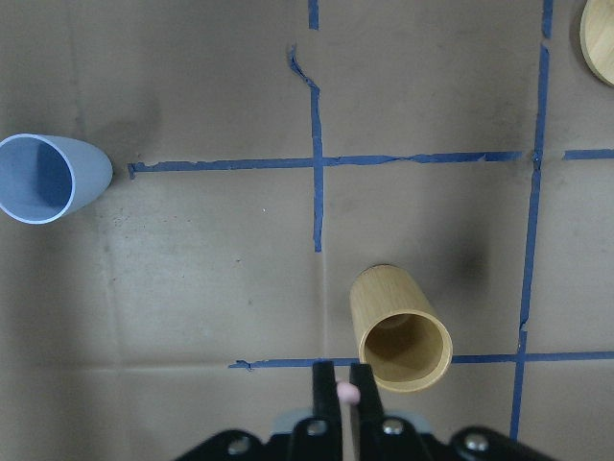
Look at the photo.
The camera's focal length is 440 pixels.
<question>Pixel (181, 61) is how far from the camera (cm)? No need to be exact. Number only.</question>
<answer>46</answer>
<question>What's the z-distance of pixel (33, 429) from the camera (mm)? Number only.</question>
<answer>560</answer>
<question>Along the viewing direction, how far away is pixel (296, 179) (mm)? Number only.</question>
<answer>485</answer>
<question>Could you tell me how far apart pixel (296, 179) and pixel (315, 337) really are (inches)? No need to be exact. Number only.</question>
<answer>7</answer>
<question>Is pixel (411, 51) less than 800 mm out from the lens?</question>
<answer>yes</answer>
